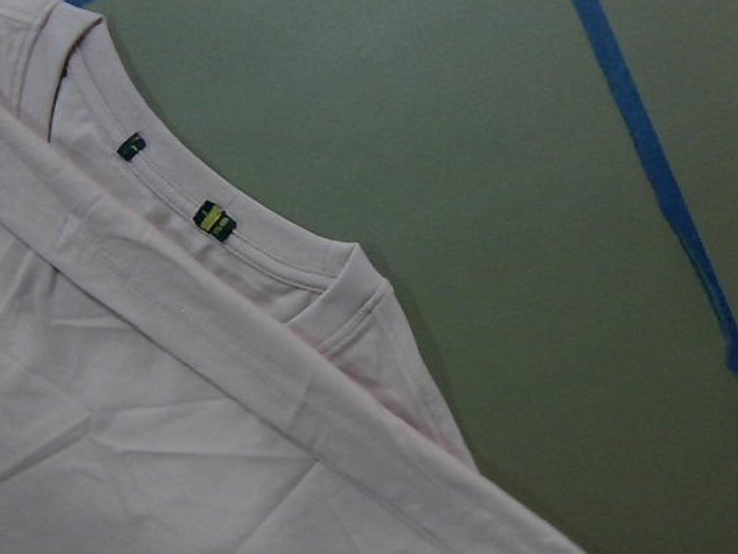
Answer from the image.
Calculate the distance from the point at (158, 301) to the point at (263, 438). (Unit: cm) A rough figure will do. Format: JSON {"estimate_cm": 8}
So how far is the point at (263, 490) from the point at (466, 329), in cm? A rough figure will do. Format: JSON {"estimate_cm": 11}
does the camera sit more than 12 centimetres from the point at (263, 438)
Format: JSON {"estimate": true}
